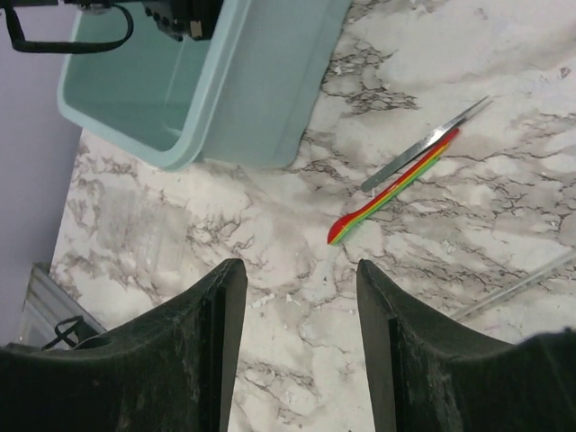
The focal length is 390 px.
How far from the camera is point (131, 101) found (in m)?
0.426

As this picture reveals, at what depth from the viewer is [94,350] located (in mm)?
66

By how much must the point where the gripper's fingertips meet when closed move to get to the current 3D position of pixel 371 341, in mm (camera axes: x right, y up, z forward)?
(19, -16, -40)

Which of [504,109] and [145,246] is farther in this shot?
[145,246]

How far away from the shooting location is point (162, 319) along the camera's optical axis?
0.090m

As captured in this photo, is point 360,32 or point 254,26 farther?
point 360,32

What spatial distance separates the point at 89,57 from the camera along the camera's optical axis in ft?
1.255

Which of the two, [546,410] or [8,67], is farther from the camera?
[8,67]

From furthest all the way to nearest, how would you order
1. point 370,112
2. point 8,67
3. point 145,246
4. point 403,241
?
point 8,67 > point 145,246 > point 370,112 > point 403,241

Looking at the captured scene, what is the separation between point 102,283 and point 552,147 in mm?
579

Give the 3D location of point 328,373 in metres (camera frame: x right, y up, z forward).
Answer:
(0.036, -0.141, 0.349)

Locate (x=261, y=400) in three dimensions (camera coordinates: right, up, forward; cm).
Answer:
(-2.6, -18.6, 39.2)

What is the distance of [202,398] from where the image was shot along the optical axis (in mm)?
94

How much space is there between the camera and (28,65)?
2.036ft

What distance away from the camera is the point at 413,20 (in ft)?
1.065

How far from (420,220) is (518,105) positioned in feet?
0.359

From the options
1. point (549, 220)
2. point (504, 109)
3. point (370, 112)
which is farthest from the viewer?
point (370, 112)

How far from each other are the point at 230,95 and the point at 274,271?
0.184 m

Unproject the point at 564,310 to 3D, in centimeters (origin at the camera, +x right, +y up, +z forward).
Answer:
(18.3, -6.2, 24.5)

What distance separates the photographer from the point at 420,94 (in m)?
0.316

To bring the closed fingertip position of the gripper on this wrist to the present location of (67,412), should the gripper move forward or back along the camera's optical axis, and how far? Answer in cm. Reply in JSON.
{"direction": "back", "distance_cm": 9.9}

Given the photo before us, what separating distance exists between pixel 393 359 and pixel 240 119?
24.8cm

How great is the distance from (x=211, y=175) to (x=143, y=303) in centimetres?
19.9

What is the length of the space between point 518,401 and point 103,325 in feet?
2.054

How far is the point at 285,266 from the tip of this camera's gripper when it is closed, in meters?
0.239

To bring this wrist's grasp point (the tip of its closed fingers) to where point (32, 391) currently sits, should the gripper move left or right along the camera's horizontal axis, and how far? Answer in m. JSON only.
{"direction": "left", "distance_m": 0.033}

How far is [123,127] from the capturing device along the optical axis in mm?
351
